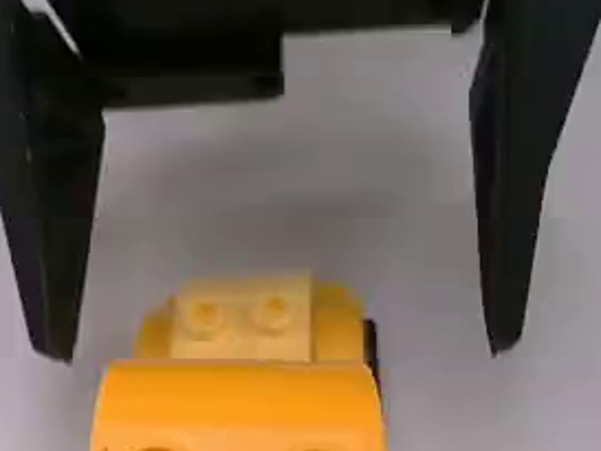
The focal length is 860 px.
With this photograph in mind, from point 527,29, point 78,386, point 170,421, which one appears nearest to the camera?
point 170,421

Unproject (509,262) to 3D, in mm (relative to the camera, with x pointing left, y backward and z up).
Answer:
(-41, -172, -8)

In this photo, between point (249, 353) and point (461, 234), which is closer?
point (249, 353)

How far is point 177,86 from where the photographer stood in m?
0.222

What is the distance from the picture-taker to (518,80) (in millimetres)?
168

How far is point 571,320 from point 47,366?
146 millimetres

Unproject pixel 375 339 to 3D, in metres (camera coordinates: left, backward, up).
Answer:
(-0.019, -0.221, -0.030)

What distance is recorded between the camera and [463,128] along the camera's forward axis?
286mm

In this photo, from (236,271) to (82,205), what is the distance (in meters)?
0.062

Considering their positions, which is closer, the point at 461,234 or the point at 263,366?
the point at 263,366

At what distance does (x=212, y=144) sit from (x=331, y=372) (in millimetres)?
202

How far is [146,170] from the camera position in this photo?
0.946ft

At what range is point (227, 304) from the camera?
0.197m

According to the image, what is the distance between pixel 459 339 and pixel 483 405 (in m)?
0.021

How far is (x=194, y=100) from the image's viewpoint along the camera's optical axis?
0.229 m

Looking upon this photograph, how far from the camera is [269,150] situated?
28.8cm

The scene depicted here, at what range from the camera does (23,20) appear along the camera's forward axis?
0.179 meters

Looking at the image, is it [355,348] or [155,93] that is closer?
[355,348]

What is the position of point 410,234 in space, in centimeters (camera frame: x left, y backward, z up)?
(-3.2, -25.9, -0.3)

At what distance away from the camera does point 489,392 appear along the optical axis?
0.223 metres

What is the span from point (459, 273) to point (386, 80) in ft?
0.285

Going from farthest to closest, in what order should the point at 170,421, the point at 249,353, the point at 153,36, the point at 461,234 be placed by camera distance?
the point at 461,234 > the point at 153,36 > the point at 249,353 > the point at 170,421

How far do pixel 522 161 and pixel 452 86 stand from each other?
135mm
